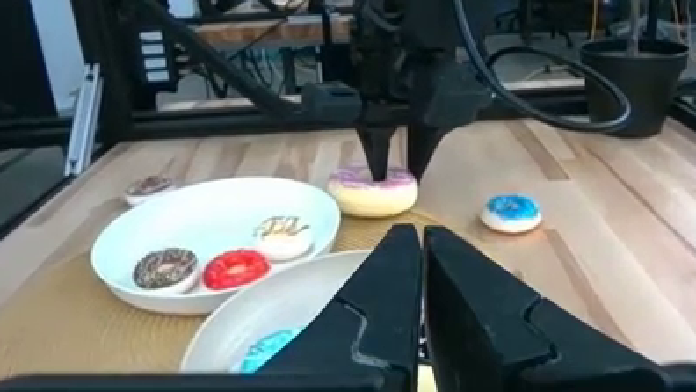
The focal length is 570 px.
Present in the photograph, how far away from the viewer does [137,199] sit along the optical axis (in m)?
0.57

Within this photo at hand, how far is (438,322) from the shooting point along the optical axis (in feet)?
0.29

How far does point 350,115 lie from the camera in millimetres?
458

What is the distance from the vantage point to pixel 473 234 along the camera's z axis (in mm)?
475

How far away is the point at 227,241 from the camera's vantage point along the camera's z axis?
1.564ft

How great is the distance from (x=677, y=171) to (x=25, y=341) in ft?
1.89

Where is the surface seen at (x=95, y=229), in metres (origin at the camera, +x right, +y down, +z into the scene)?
(-0.231, 0.030, 0.540)

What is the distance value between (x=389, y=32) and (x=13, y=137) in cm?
60.2

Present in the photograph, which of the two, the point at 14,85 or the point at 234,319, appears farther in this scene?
the point at 14,85

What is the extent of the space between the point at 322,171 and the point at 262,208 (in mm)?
124

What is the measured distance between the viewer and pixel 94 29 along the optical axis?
0.71 m

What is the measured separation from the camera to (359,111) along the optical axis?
461mm

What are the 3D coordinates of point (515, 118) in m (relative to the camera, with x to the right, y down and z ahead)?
(0.224, -0.103, 0.746)

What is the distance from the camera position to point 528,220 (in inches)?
18.37

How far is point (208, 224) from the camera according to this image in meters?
0.50

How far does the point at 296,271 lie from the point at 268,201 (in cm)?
15.0

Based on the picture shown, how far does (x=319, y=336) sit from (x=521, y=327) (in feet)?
0.08

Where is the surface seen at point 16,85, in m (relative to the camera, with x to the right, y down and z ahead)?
(-0.522, -0.176, 0.914)

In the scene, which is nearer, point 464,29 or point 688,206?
point 464,29

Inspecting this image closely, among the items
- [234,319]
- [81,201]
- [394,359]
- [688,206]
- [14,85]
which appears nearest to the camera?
[394,359]

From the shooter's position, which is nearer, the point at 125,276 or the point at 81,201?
the point at 125,276

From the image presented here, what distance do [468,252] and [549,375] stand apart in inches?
1.40

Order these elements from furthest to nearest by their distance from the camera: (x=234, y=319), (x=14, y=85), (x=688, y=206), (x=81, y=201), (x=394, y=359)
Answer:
(x=14, y=85)
(x=81, y=201)
(x=688, y=206)
(x=234, y=319)
(x=394, y=359)
